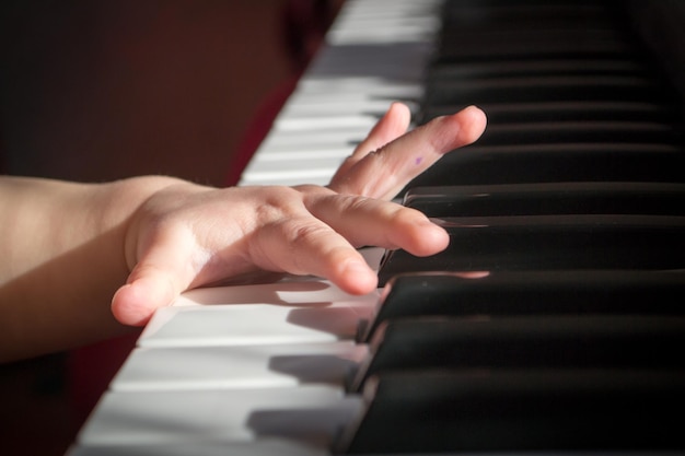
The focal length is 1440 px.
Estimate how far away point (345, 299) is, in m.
0.296
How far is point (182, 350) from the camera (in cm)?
27.9
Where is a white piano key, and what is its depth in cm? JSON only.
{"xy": [220, 416], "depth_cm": 25.5}
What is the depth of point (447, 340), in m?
0.268
